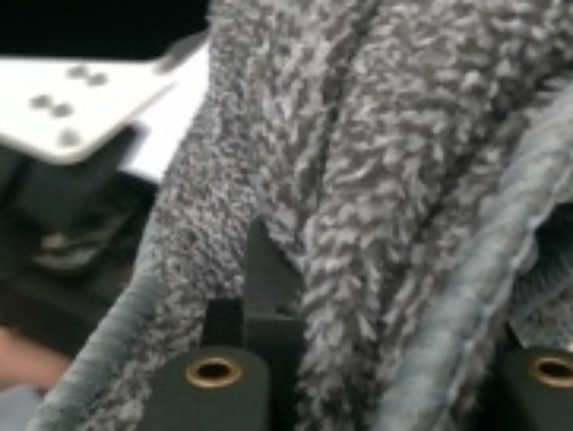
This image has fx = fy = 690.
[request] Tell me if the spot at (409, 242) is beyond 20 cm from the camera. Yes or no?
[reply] no
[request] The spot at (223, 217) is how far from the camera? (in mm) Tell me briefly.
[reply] The distance from the camera to the spot at (223, 217) is 107 mm.
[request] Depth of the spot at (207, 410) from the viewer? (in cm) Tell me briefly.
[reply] Relative to the camera, the spot at (207, 410) sits at a depth of 6.8 cm.
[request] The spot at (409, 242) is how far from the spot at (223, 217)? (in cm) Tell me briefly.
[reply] The distance separating the spot at (223, 217) and the spot at (409, 242) is roughly 3.9 cm.
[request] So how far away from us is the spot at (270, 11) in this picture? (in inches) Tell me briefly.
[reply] From the viewpoint of this photo, the spot at (270, 11) is 3.6 in away.
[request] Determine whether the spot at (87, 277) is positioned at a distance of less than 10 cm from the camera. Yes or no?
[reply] no
